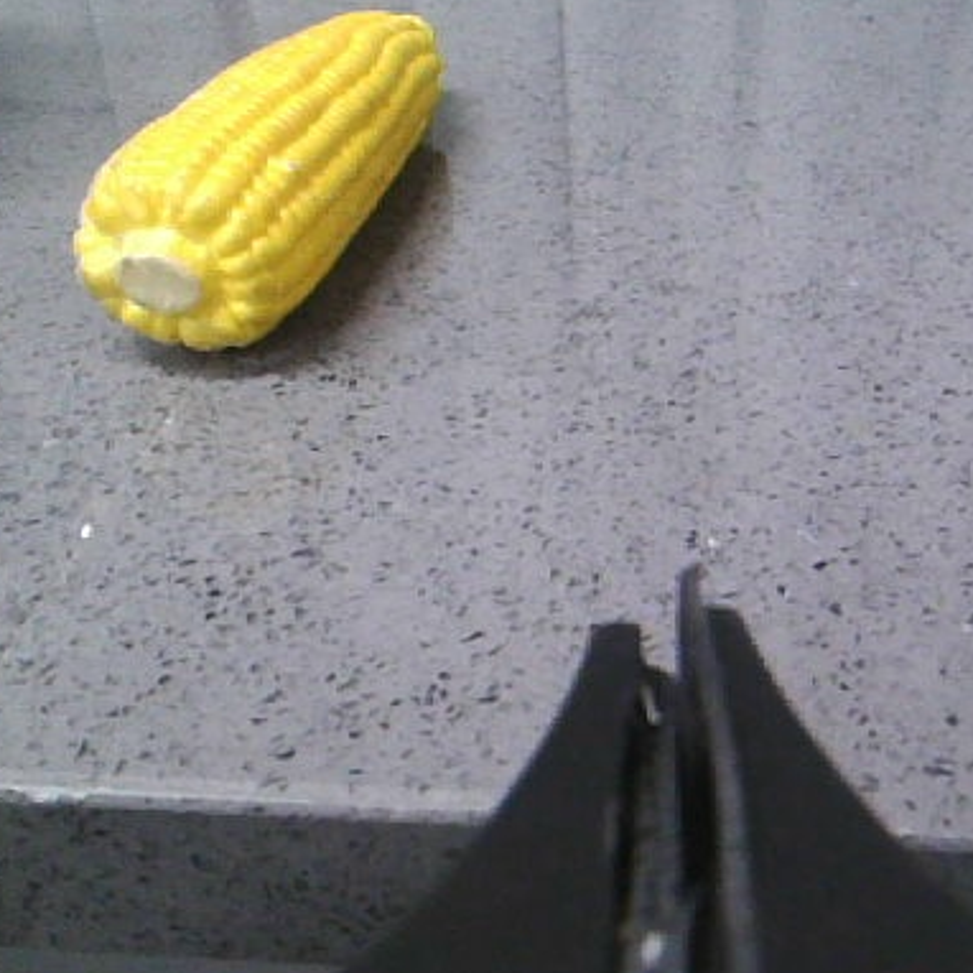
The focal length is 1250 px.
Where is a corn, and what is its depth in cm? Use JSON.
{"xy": [227, 207], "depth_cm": 26.7}
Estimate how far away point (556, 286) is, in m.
0.318
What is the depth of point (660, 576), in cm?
22.5
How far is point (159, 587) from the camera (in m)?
0.223
